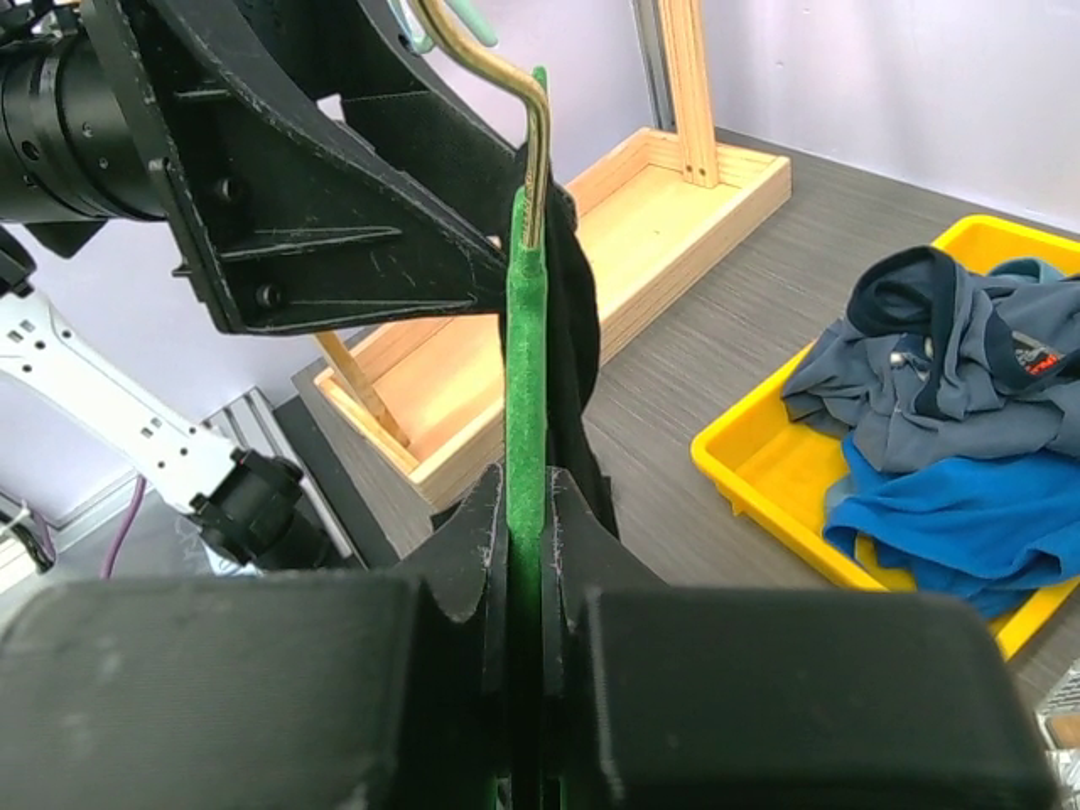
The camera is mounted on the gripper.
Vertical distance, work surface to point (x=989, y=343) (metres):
0.13
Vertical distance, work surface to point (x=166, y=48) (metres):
0.47
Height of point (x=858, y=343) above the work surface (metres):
0.09
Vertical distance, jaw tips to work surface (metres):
0.38
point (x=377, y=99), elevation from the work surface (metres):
0.42
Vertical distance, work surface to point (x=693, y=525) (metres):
0.00
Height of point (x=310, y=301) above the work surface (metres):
0.40
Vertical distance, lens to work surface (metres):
0.49
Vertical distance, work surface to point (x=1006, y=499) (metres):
0.09
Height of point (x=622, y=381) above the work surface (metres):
0.00
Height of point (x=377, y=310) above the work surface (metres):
0.39
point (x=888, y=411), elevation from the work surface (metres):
0.09
